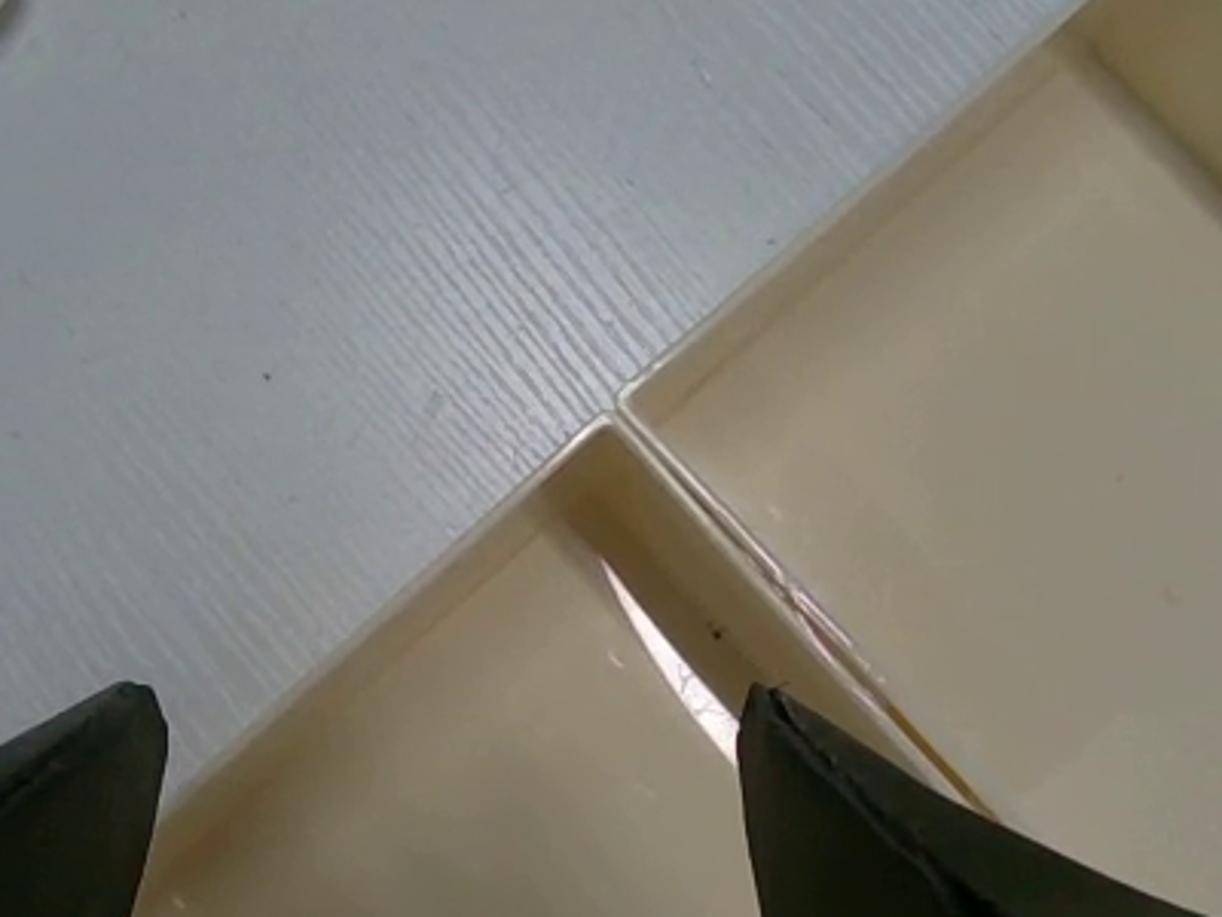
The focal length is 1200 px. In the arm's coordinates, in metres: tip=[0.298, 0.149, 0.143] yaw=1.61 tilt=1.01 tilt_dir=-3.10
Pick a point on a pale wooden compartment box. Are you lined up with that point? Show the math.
Pale wooden compartment box: at (1070, 472)
Spot straight below the gripper: (474, 721)
Offset right in the picture ≈ 0.138 m
Offset up in the picture ≈ 0.058 m
Picture right, in the arm's axes = (cos(yaw), sin(yaw)) = (cos(1.61), sin(1.61)) = (-0.039, 0.999)
Picture up, in the arm's axes = (-sin(yaw), cos(yaw)) = (-0.999, -0.039)
Move = offset right × picture right + offset up × picture up = 0.138 × (-0.039, 0.999) + 0.058 × (-0.999, -0.039) = (-0.063, 0.136) m
Target = tip + move = (0.298, 0.149) + (-0.063, 0.136) = (0.235, 0.285) m
Distance to move = √((-0.063)² + 0.136²) = 0.150 m
Lined up (within 0.02 m)? 0.150 ≥ 0.02, so no
